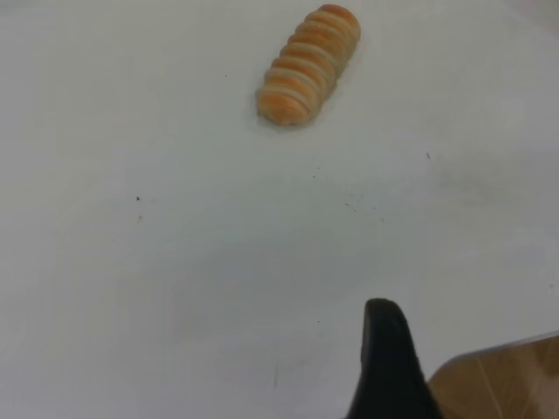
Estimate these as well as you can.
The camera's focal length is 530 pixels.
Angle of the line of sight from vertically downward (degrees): 28
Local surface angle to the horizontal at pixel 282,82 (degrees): 14
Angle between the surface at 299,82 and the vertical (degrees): 78
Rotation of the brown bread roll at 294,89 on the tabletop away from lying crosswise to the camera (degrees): 62
